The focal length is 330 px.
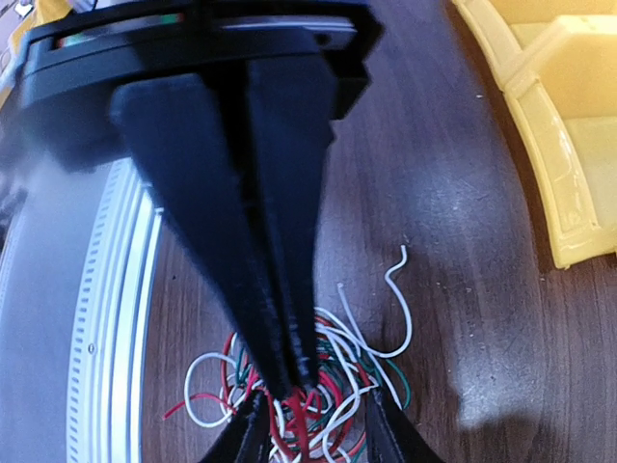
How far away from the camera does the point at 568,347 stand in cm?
13.3

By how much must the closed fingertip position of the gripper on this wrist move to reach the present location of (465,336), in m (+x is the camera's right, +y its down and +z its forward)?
(0.082, 0.004, 0.068)

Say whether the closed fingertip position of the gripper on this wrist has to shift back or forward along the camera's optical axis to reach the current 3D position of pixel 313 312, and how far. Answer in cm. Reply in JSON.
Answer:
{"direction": "back", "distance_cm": 1.8}

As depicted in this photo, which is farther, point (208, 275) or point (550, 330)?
point (550, 330)

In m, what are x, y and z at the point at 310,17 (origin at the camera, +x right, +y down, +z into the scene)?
(-0.001, -0.056, 0.074)

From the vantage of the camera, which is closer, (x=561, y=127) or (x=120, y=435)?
(x=561, y=127)

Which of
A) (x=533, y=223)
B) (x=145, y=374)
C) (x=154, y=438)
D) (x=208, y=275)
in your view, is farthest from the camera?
(x=145, y=374)

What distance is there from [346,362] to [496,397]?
3.39 inches

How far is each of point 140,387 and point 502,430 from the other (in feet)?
0.86

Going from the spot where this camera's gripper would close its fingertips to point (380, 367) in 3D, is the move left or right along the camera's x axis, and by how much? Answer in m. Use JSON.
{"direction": "right", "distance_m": 0.033}

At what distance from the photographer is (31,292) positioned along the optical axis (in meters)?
0.36

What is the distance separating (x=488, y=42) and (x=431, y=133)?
84 mm

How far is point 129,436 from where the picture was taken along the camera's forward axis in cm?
20.9

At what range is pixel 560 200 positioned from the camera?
13.3 cm

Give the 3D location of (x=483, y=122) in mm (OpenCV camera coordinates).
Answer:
(121, -76, 203)

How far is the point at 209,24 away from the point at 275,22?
1.8 cm

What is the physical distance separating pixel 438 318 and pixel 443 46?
23.0 cm

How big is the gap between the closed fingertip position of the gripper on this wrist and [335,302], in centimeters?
10.5

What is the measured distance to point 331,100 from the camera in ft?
0.22

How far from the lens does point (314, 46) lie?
0.07 meters

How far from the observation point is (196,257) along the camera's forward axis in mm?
61

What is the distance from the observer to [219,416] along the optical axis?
0.631 feet

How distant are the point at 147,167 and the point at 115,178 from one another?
0.37m

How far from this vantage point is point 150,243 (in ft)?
0.92

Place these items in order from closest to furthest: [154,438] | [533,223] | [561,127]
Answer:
[561,127], [533,223], [154,438]

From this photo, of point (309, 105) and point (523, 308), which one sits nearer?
point (309, 105)

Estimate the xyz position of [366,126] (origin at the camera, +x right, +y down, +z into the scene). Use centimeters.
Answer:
(4.1, -7.8, 23.9)
